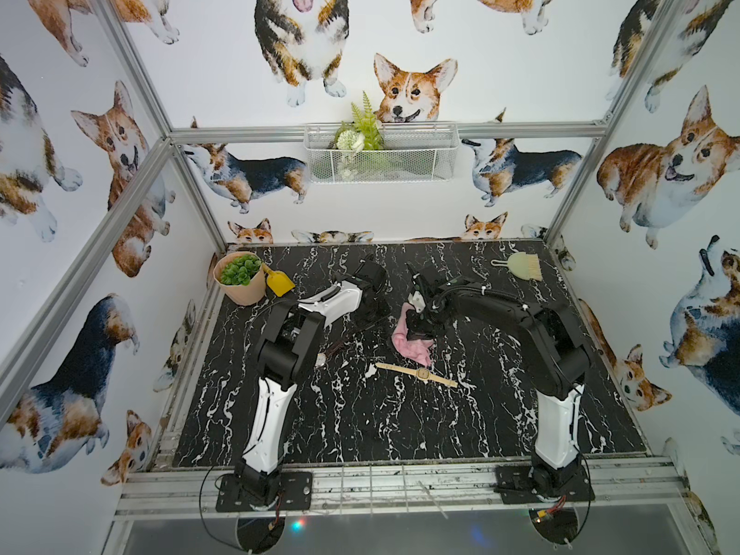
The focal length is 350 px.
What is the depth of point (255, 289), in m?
0.996
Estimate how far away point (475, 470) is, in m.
0.787
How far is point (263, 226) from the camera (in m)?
1.214
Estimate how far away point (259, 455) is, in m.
0.633
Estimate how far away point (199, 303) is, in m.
1.130
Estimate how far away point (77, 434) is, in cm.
63.6
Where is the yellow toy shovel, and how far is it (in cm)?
(280, 284), 111.8 cm
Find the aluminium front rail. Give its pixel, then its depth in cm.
(178, 491), 77.0 cm
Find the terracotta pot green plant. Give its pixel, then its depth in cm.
(241, 276), 96.6 cm
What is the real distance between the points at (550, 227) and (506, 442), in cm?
77.3
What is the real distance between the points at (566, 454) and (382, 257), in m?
0.763
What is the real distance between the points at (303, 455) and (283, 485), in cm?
7.1
